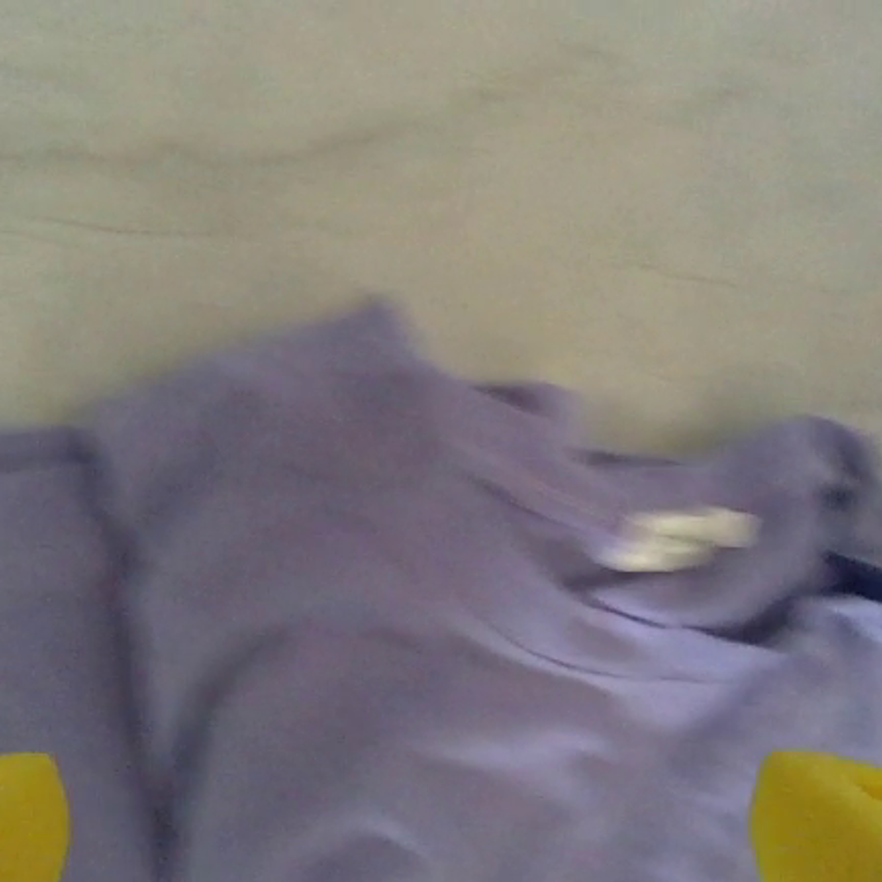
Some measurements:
- viewer distance to the purple t-shirt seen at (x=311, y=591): 16.3 cm
- the purple t-shirt lateral offset from jaws: Left 1.9 cm
